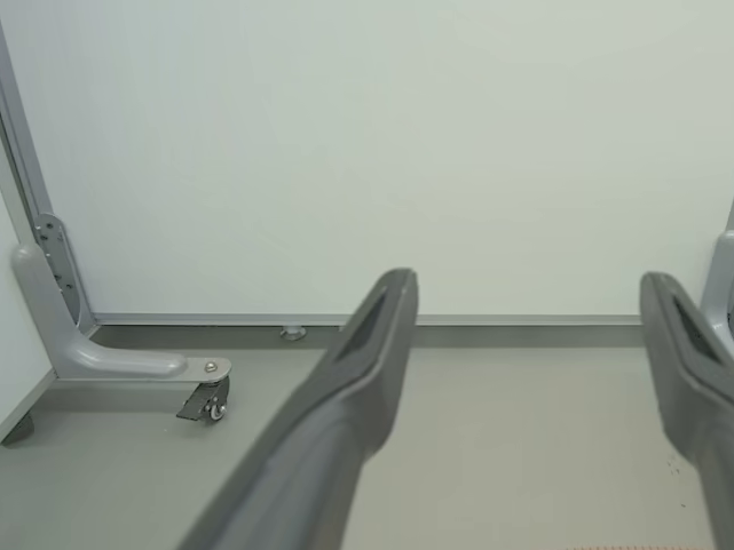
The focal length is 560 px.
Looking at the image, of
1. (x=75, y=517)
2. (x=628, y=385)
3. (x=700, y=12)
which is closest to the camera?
(x=700, y=12)

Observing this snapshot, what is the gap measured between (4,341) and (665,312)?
79.1cm

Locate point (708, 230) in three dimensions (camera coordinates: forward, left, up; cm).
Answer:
(75.6, -50.9, 6.7)

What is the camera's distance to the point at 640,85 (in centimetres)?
67.1

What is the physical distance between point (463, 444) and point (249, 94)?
52.7 centimetres

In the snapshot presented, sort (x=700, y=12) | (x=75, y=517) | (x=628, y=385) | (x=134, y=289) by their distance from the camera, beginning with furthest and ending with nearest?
1. (x=134, y=289)
2. (x=628, y=385)
3. (x=75, y=517)
4. (x=700, y=12)

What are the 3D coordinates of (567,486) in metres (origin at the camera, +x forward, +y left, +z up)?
(0.673, -0.247, -0.268)

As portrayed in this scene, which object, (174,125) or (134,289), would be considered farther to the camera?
(134,289)

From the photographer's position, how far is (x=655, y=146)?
0.707 m

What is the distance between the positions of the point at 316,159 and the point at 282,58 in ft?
0.427

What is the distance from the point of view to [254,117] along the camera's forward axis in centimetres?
75.7

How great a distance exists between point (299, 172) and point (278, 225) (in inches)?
3.43

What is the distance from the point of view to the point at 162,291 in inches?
35.56

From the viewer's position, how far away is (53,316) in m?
0.786

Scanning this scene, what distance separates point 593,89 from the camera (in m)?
0.682

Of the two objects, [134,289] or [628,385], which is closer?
[628,385]

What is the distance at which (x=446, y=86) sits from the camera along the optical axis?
0.706 metres

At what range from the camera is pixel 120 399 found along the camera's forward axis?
0.846 meters

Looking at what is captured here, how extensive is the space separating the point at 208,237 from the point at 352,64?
31.7 cm

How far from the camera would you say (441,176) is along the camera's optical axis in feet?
2.514

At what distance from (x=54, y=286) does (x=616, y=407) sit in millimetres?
752

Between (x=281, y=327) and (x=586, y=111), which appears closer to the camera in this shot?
(x=586, y=111)

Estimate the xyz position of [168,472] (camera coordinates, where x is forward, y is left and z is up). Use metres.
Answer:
(0.769, 0.236, -0.243)
